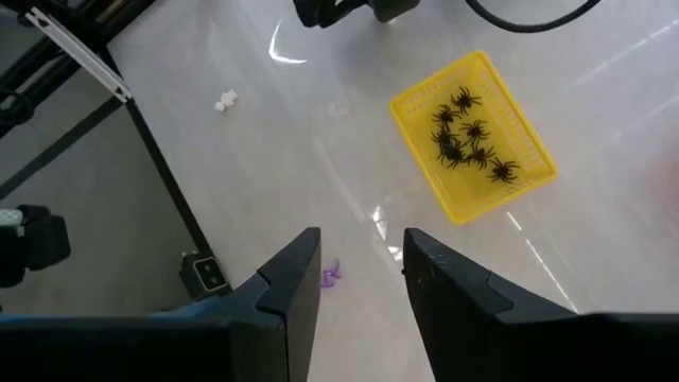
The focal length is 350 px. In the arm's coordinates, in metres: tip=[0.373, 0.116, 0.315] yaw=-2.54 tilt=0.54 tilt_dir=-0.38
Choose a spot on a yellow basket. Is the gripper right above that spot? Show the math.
Yellow basket: at (468, 191)
Going straight down, the gripper lands at: (431, 226)
Error right in the picture ≈ 0.042 m
Error up in the picture ≈ 0.040 m
Picture right, in the arm's axes = (cos(yaw), sin(yaw)) = (cos(-2.54), sin(-2.54)) = (-0.824, -0.566)
Picture up, in the arm's axes = (-sin(yaw), cos(yaw)) = (0.566, -0.824)
Move = error right * picture right + error up * picture up = 0.042 * (-0.824, -0.566) + 0.040 * (0.566, -0.824) = (-0.012, -0.057) m
Target = tip + move = (0.373, 0.116) + (-0.012, -0.057) = (0.361, 0.059) m
Distance to move = sqrt((-0.012)^2 + (-0.057)^2) = 0.058 m
Lined up (within 0.02 m)? 0.058 >= 0.02, so no
